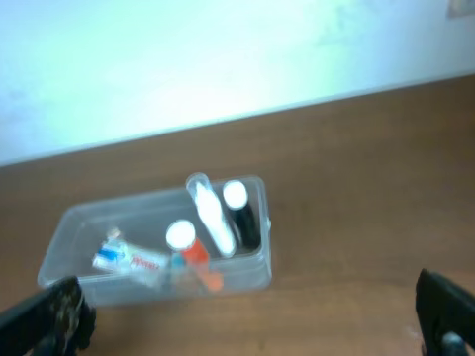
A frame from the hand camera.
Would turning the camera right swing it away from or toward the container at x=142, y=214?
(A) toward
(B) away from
B
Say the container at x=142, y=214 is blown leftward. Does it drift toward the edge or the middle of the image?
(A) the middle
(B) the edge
B
